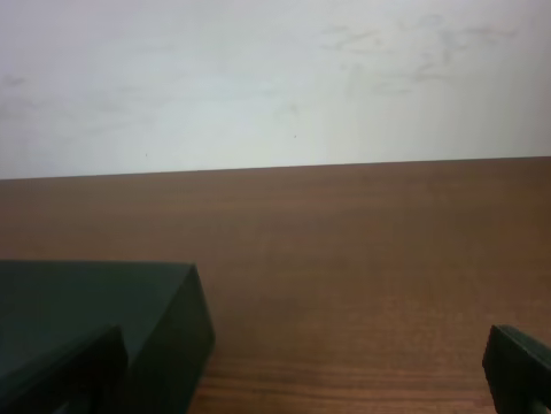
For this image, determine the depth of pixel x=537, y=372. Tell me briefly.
Somewhere near 70 millimeters.
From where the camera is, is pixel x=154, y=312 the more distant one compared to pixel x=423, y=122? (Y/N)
N
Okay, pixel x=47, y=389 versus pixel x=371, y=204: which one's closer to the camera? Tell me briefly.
Pixel x=47, y=389.
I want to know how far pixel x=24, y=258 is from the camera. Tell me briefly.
Somewhere near 497 millimeters.
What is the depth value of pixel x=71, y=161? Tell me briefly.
That's 713 millimeters.
